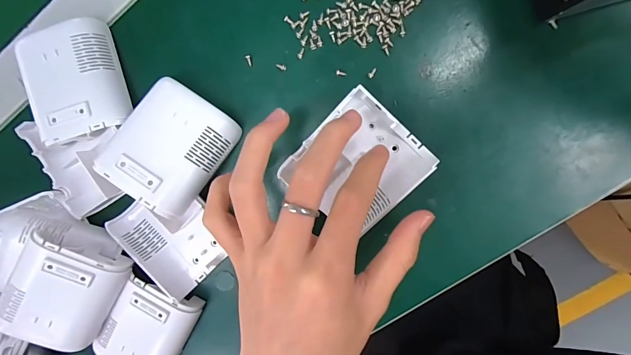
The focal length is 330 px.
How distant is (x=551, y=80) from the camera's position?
22.1 cm

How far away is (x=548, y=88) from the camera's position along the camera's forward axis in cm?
22.2

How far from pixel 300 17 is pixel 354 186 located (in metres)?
0.128

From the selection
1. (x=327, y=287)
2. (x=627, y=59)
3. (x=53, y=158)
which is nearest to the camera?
(x=327, y=287)

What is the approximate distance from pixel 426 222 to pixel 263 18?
171 millimetres

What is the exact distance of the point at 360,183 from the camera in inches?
6.63

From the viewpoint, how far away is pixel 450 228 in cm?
23.4

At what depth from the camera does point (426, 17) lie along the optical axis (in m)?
0.213

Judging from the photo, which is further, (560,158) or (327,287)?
(560,158)

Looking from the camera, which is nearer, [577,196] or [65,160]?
[577,196]

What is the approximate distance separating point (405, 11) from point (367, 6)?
0.025m

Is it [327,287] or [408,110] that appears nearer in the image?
[327,287]

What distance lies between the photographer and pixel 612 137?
22.2 centimetres

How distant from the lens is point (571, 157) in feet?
0.739

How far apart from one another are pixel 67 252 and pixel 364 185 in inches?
7.99

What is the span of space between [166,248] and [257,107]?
0.130 meters

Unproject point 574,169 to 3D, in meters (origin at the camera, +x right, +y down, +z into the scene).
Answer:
(0.175, -0.006, 0.225)

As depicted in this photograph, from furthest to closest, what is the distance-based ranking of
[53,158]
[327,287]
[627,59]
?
[53,158] → [627,59] → [327,287]

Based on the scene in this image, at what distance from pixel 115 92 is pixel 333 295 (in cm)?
20.6

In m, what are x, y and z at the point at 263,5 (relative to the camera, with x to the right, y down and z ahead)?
(-0.035, -0.118, 0.225)

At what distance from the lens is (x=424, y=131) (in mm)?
224

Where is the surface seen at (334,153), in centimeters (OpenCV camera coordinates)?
(1.0, -1.2, 16.9)

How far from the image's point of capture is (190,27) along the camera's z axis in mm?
234
